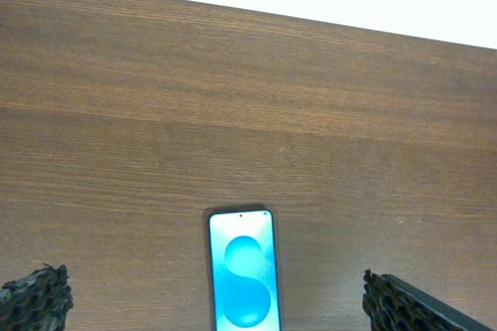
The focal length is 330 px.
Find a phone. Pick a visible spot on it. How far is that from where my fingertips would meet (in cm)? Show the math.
Where the fingertips would meet: at (221, 289), depth ≈ 9.5 cm
Phone: at (241, 228), depth ≈ 37.0 cm
Ahead = object depth - fingertip depth = 37.0 - 9.5 = 27.5 cm
Right of the fingertips ≈ 2.0 cm
Down from the fingertips ≈ 2.8 cm
Straight-line distance = √(ahead² + right² + down²) = √(27.5² + 2.0² + 2.8²) = 27.7 cm
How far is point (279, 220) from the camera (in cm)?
39.1
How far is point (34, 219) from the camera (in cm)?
34.1
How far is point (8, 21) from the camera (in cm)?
35.1
